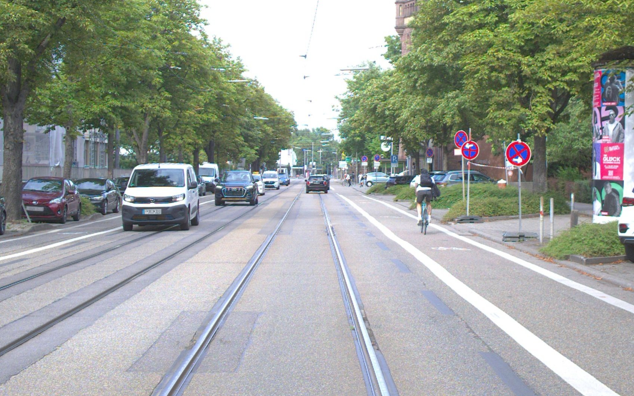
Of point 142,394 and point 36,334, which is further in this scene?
point 36,334

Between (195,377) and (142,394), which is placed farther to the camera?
(195,377)

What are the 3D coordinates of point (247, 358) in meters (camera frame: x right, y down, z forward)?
(-0.56, 1.30, 10.48)

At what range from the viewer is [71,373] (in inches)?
378

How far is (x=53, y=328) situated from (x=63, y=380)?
3.18m

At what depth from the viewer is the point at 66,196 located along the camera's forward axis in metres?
41.3

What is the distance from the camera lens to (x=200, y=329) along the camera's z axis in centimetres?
1239

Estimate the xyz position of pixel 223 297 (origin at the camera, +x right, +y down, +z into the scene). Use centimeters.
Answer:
(-114, 120, 1559)

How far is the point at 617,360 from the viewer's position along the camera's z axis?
35.4 ft

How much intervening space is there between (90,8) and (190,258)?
47.9ft

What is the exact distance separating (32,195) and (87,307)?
79.0 ft

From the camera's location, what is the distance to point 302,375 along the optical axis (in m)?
9.59

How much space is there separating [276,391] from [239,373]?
2.95 feet

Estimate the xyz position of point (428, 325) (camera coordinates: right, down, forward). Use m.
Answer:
(1.13, 1.28, 12.98)

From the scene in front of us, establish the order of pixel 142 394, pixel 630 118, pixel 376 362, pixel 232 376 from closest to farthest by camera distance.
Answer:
pixel 142 394, pixel 232 376, pixel 376 362, pixel 630 118

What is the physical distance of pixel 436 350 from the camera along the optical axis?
1105cm

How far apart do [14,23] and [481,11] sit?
1685 centimetres

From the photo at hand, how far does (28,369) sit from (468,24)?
116 ft

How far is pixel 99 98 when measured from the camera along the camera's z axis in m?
49.7

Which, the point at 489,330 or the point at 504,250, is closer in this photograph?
the point at 489,330

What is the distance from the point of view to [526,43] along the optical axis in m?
42.0

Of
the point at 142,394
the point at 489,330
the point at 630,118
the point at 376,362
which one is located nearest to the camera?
the point at 142,394

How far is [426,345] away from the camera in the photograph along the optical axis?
1135 centimetres
